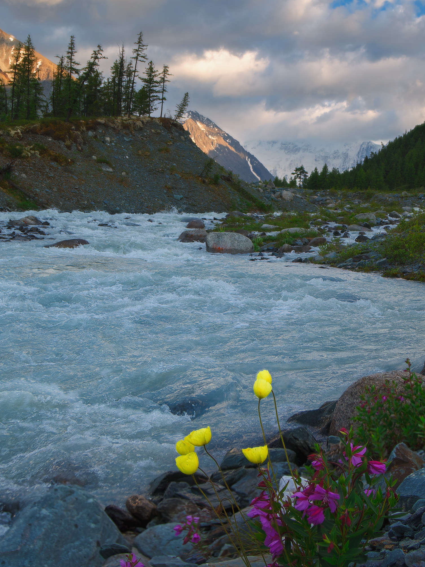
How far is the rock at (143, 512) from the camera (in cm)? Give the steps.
Edges: (129, 496), (152, 519)
Physical size: about 27.2 cm
Apparent size = sqrt((152 - 129)^2 + (519 - 496)^2) = 33 px
Focal length: about 410 px
Depth = focal length * physical size / apparent size = 410 * 27.2 / 33 = 337.9 cm
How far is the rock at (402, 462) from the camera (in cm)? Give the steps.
Edges: (387, 474), (414, 452)
Physical size: about 27.0 cm
Apparent size = sqrt((414 - 387)^2 + (474 - 452)^2) = 35 px
Depth = focal length * physical size / apparent size = 410 * 27.0 / 35 = 316.3 cm
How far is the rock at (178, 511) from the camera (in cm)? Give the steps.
Edges: (156, 510), (199, 510)
Physical size: about 37.2 cm
Apparent size = 199 - 156 = 43 px
Depth = focal length * physical size / apparent size = 410 * 37.2 / 43 = 354.7 cm
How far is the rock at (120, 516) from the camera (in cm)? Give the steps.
Edges: (105, 506), (130, 529)
Physical size: about 29.0 cm
Apparent size = sqrt((130 - 105)^2 + (529 - 506)^2) = 34 px
Depth = focal length * physical size / apparent size = 410 * 29.0 / 34 = 349.7 cm
